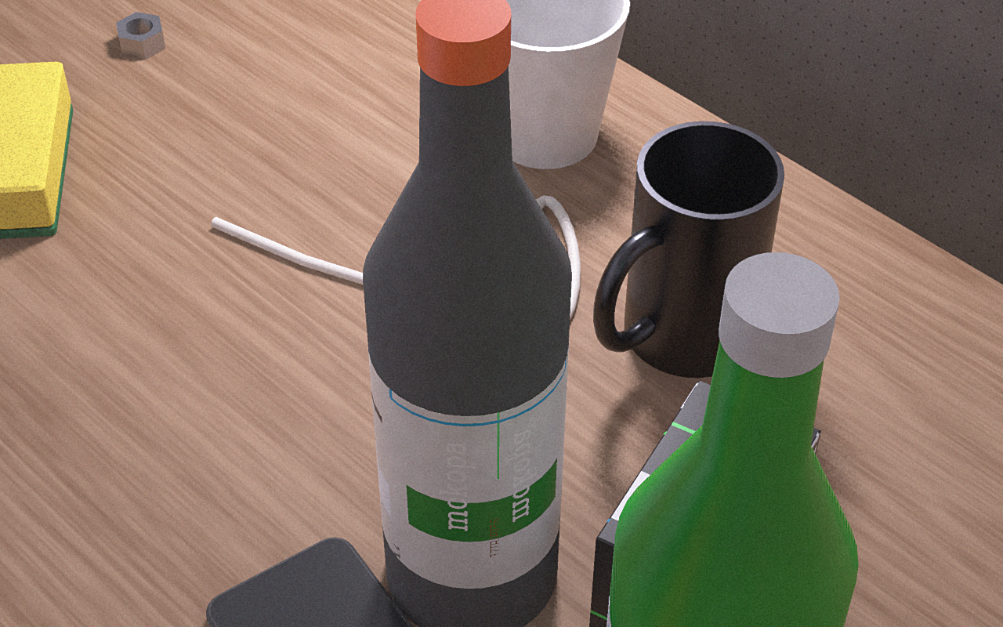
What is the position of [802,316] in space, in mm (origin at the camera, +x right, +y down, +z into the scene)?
(78, 1, 436)

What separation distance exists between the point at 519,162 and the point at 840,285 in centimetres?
18.9

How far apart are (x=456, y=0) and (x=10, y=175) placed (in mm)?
416

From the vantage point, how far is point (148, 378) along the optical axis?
0.820 meters

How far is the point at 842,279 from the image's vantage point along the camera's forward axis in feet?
2.849

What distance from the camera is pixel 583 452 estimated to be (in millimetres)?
789

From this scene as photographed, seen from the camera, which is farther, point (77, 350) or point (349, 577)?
point (77, 350)

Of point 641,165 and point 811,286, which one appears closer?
point 811,286

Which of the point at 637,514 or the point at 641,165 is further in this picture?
the point at 641,165

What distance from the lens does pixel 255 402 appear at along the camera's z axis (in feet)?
2.656

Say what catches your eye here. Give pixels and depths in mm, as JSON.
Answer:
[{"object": "nut", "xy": [140, 35], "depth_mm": 985}, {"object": "bottle", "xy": [468, 346], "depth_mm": 582}]

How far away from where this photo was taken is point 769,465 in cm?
47.1

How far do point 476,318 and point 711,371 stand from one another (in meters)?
0.266

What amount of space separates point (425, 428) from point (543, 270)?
3.08 inches

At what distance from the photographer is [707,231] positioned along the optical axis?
29.51 inches

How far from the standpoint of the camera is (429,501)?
65.2cm

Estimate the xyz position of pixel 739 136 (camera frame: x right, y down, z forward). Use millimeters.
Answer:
(112, -83, 787)

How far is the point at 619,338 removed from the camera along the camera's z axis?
0.788 m
